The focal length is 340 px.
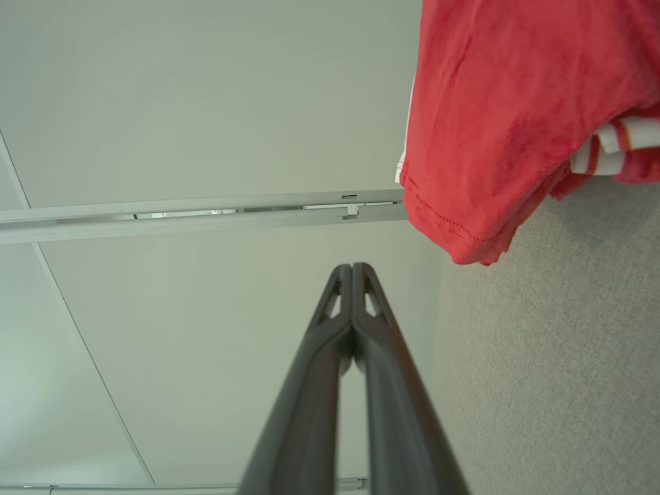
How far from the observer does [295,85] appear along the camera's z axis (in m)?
0.392

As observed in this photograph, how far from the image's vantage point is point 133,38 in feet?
1.213

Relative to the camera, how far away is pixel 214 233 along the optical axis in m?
0.465

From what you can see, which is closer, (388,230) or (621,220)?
(621,220)

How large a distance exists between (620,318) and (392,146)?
1.067 ft

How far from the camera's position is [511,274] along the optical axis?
0.218 m

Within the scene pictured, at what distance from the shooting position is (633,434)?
0.137m

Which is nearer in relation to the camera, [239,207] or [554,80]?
[554,80]

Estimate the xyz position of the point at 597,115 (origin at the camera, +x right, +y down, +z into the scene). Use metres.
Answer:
(0.076, -0.038, 0.093)

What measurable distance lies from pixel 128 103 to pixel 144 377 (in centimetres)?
42.9

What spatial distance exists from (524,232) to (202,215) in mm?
382

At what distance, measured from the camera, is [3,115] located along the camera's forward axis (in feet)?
1.305

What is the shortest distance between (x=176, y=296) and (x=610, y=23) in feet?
1.747

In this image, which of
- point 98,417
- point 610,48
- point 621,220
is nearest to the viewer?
point 610,48

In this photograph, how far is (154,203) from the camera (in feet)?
1.461

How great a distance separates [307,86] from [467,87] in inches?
11.92

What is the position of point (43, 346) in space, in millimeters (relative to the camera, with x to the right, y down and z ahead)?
(-458, 159, 545)

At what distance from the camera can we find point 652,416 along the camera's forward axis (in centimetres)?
12.7

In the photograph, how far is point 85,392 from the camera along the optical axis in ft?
1.926

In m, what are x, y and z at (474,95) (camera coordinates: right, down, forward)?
(0.055, -0.057, 0.125)

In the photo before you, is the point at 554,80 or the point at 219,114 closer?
the point at 554,80

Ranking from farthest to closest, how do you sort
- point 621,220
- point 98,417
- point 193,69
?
point 98,417 → point 193,69 → point 621,220

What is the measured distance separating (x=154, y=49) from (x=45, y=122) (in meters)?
0.163
